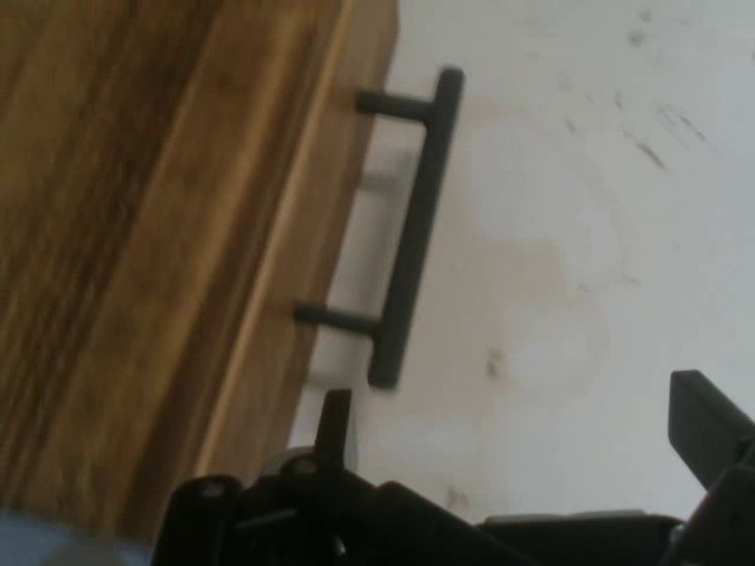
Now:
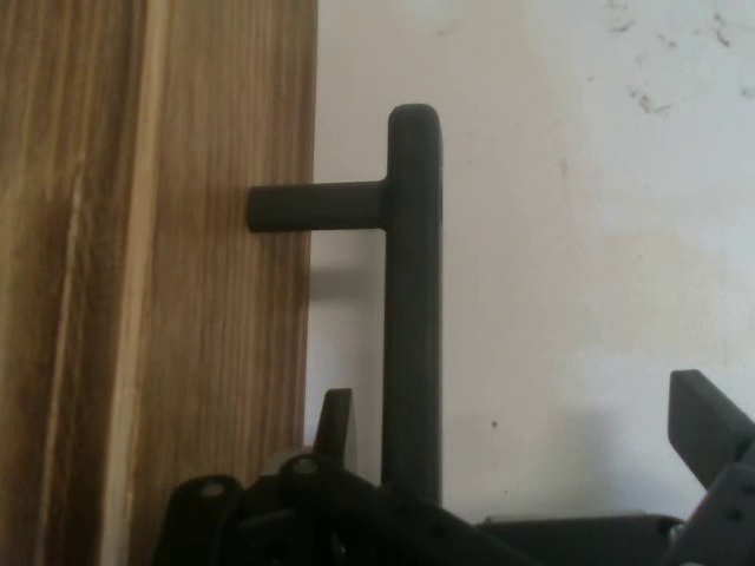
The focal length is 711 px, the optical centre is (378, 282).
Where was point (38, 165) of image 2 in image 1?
[305, 17]
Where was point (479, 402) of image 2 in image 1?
[446, 260]
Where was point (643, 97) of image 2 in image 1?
[572, 125]
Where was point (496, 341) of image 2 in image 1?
[463, 230]
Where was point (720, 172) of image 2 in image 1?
[604, 170]
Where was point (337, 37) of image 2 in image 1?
[408, 57]
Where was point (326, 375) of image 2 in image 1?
[359, 230]
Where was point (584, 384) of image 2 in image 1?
[507, 261]
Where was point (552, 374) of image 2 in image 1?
[491, 252]
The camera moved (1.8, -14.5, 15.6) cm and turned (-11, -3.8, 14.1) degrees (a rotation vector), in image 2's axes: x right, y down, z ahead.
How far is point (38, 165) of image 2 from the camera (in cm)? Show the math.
Same point in image 1: (305, 17)
Lens distortion: small
Without the rotation = (305, 17) rotated by (11, 3.8, -14.1) degrees = (262, -125)
Parallax in y = -125 - 165 = -290 px
Pixels from centre = -125 - 282 = -407 px
Depth = (focal length × move down - pixels from centre × move ahead) / parallax = (711 × (-14.5) - (-407) × 15.6) / (-290) = (-10309.5 - (-6349.2)) / (-290) = -3960.3 / (-290) = 13.7 cm
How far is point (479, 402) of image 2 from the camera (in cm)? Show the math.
Same point in image 1: (446, 260)
Lens distortion: small
Without the rotation = (446, 260) rotated by (11, 3.8, -14.1) degrees = (471, 99)
Parallax in y = 99 - 402 = -303 px
Pixels from centre = 99 - 282 = -183 px
Depth = (focal length × move down - pixels from centre × move ahead) / parallax = (711 × (-14.5) - (-183) × 15.6) / (-303) = (-10309.5 - (-2854.8)) / (-303) = -7454.7 / (-303) = 24.6 cm
